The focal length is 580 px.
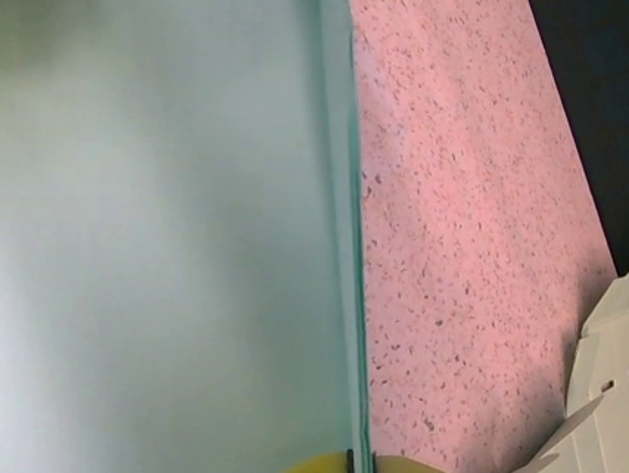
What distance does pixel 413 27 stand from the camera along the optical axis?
0.989 ft

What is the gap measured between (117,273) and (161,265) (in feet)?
0.044

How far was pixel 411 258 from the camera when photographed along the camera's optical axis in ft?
0.848

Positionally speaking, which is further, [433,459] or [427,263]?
[427,263]

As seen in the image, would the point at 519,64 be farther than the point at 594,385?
Yes

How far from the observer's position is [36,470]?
0.137 meters

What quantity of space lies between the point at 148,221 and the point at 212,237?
0.071 ft

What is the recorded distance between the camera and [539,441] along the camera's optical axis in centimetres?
30.5

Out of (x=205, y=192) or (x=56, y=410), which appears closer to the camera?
(x=56, y=410)

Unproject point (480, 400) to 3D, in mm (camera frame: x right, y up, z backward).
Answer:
(81, -80, -273)

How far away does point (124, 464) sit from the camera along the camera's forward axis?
0.496ft

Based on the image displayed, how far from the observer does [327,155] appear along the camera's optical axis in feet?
0.764

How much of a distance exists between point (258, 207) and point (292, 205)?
0.052ft

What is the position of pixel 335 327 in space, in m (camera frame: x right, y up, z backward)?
(0.008, -0.034, -0.212)

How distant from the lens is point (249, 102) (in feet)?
0.689

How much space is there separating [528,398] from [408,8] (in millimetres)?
218

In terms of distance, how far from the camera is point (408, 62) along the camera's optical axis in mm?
291

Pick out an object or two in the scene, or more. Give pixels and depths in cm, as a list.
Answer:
- light blue paper box (108, 282): 16.0 cm
